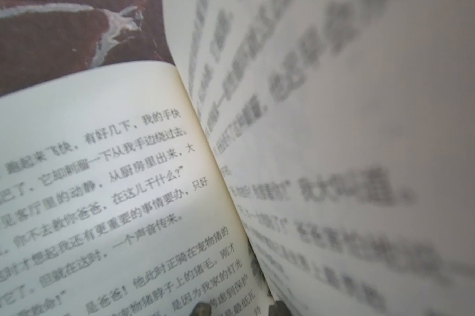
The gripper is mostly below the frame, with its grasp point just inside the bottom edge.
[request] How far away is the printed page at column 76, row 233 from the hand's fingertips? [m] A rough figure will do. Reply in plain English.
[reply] The gap between the jaw tips and the printed page at column 76, row 233 is about 0.07 m.
